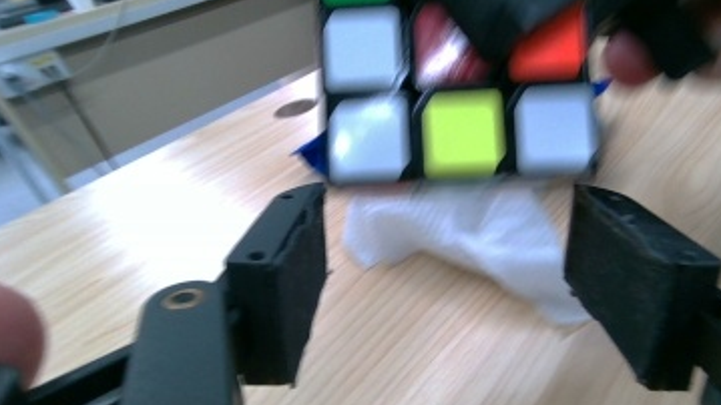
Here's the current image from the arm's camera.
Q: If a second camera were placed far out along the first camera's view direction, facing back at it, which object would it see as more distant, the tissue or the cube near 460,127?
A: The cube.
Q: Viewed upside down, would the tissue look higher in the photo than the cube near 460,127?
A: Yes.
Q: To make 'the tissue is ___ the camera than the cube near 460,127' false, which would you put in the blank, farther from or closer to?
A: Closer to.
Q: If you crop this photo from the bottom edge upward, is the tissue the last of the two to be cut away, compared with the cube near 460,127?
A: No.
